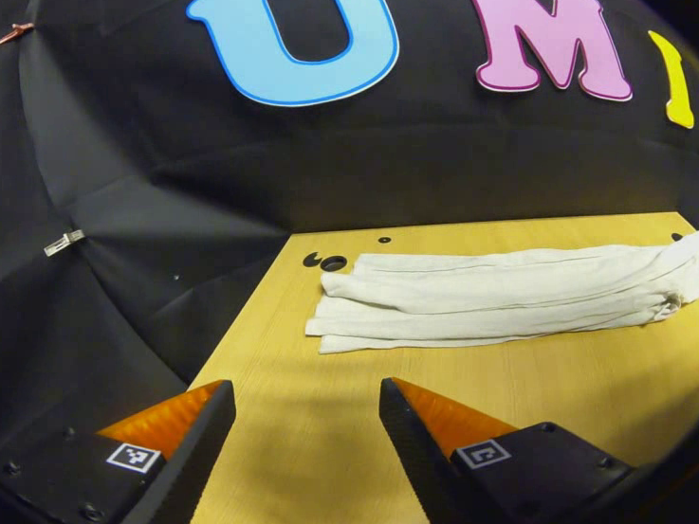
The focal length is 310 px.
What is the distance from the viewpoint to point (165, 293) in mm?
661

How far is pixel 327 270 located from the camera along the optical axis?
0.60 meters

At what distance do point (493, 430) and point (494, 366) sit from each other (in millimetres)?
286

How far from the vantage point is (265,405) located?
338 mm

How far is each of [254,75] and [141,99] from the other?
258 millimetres

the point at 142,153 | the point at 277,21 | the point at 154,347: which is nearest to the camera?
the point at 277,21

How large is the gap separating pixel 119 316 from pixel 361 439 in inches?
25.17

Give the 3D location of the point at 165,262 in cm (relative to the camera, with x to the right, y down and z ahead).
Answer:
(-44.7, 0.7, 64.5)

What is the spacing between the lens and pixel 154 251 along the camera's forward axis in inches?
24.18

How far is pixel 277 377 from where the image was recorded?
1.246ft

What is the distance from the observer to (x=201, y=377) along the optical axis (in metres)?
0.39

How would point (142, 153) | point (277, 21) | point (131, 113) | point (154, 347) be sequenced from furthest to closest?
point (154, 347), point (142, 153), point (131, 113), point (277, 21)

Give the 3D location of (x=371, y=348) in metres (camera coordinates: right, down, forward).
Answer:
(0.033, 0.136, 0.408)

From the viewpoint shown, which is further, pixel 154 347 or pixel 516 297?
pixel 154 347

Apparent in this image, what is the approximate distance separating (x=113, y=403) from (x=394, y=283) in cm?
76.3

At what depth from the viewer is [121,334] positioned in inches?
22.49

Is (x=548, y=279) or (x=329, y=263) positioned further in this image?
(x=329, y=263)

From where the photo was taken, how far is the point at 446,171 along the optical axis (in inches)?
20.62

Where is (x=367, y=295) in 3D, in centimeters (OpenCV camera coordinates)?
(3.0, 6.1, 48.7)

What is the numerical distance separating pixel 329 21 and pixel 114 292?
776 mm

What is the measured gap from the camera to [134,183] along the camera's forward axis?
21.13 inches

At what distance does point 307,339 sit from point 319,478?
9.51 inches
